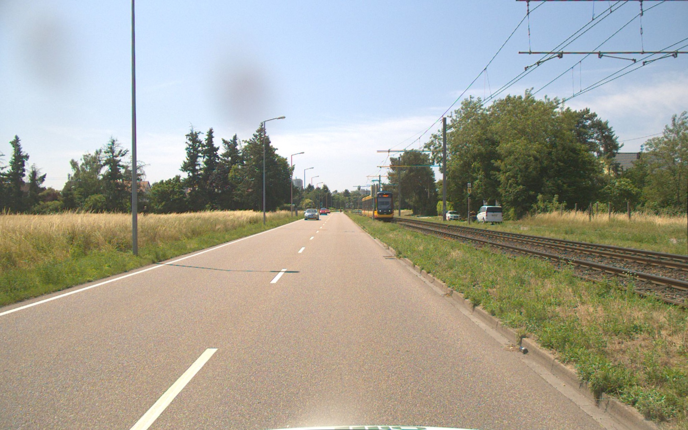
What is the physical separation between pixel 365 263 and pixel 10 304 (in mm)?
9756

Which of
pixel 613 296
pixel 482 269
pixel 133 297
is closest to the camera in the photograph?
pixel 613 296

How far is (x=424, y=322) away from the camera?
26.6 feet

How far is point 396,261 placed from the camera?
1768 cm

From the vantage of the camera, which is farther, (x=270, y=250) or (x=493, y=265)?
(x=270, y=250)

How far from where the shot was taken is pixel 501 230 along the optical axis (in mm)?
35559

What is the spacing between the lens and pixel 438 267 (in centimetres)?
1345

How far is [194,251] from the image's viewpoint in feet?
70.0

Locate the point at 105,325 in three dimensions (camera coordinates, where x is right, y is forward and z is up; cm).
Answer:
(-327, 773, -145)

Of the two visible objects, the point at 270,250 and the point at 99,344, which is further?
the point at 270,250

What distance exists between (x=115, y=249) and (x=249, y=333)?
11101 millimetres

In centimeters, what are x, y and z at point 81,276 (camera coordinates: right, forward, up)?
(-580, 1250, -133)

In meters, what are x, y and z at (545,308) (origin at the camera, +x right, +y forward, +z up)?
(2.43, 7.18, -1.15)

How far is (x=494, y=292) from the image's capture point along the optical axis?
938 centimetres

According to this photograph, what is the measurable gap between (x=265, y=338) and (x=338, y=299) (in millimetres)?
3256

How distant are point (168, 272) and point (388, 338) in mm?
8696

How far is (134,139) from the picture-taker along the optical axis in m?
17.3

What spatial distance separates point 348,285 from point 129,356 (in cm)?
643

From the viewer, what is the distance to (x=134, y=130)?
1730 centimetres

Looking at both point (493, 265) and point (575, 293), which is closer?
point (575, 293)

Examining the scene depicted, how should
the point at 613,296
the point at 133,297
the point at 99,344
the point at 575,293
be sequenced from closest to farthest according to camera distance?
the point at 99,344 → the point at 613,296 → the point at 575,293 → the point at 133,297

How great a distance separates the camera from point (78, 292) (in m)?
10.7

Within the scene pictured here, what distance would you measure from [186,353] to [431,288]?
644 centimetres
